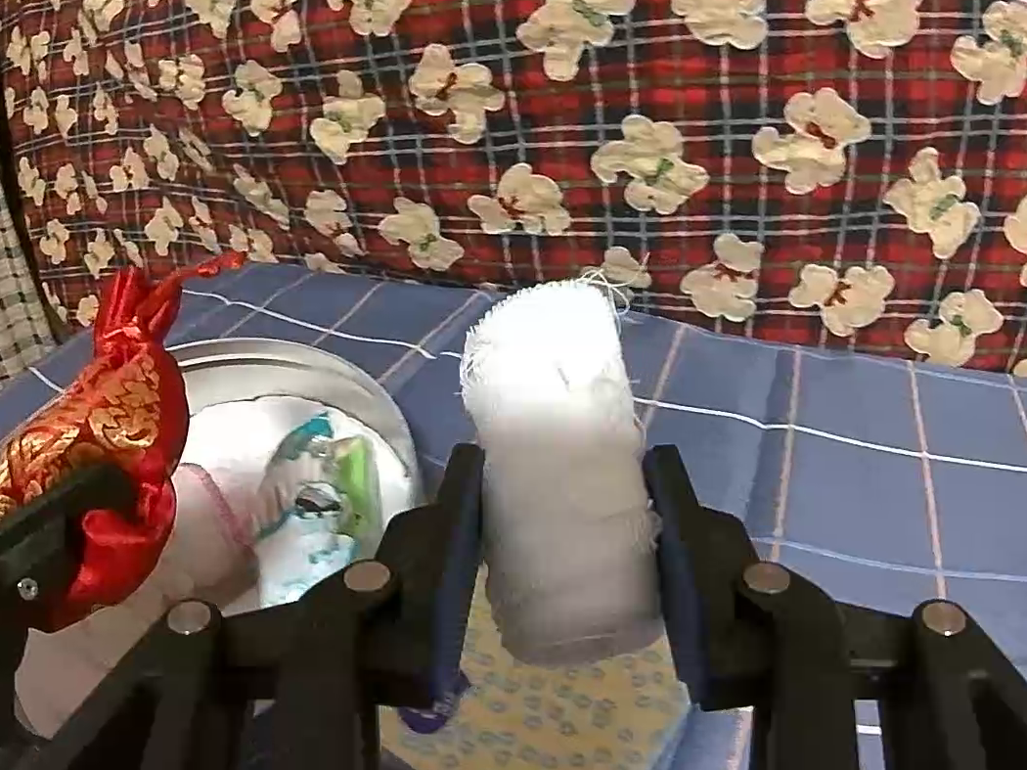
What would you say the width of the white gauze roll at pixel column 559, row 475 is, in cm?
2.9 centimeters.

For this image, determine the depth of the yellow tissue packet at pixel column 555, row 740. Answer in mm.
144 millimeters.

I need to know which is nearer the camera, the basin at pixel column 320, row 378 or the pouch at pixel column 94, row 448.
The pouch.

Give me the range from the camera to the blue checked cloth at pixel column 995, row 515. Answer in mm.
260 millimeters.

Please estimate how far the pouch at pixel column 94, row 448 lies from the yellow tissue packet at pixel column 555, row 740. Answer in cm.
14.7 centimeters.

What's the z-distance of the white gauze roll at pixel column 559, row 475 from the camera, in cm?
10.3 centimeters.

